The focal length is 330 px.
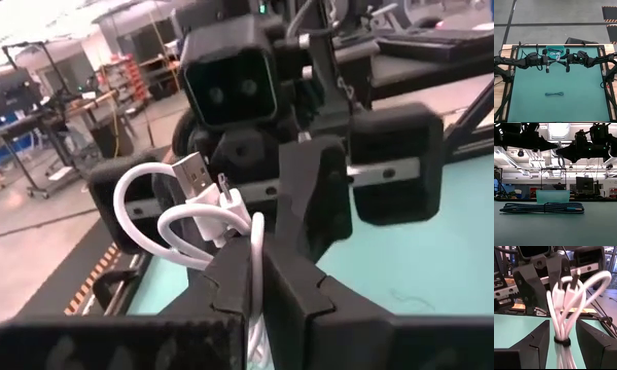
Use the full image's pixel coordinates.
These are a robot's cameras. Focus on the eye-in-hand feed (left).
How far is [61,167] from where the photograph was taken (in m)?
3.952

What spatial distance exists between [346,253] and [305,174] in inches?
12.84

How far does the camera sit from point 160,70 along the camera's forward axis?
4.778 m

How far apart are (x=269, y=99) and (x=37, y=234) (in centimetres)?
346.9

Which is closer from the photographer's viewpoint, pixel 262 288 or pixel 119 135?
pixel 262 288

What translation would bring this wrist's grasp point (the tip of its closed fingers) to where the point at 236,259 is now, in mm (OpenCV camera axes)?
(-5, -1, -27)

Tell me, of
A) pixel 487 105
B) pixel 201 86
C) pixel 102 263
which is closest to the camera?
pixel 201 86

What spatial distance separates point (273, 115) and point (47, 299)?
93.92 inches

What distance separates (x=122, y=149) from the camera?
12.458ft

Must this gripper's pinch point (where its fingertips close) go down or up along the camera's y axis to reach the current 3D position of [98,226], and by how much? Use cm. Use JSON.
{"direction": "down", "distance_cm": 33.3}

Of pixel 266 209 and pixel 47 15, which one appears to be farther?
pixel 47 15

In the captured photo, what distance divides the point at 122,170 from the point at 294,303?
14.1 centimetres

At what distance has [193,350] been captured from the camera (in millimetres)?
35

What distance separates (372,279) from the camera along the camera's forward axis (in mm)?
395

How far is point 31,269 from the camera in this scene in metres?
2.441

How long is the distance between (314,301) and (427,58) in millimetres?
951

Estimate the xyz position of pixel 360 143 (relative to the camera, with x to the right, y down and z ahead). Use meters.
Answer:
(0.056, -0.020, 0.168)

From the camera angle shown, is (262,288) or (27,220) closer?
(262,288)

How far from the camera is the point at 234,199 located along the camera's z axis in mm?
115

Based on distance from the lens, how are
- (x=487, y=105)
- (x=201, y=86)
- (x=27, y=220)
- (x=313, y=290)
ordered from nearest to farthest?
(x=313, y=290)
(x=201, y=86)
(x=487, y=105)
(x=27, y=220)

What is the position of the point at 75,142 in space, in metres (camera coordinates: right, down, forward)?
(-2.045, -0.509, 3.833)

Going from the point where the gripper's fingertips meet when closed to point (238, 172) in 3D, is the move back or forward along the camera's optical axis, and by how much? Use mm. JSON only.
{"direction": "forward", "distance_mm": 73}

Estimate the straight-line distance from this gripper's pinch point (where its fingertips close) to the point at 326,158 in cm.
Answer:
6.4

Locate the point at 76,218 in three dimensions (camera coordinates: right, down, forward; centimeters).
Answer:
(-160.2, 31.5, 301.6)

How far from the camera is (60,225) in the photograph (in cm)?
299.2

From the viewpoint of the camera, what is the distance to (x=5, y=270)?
8.393 feet

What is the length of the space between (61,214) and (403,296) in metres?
3.462
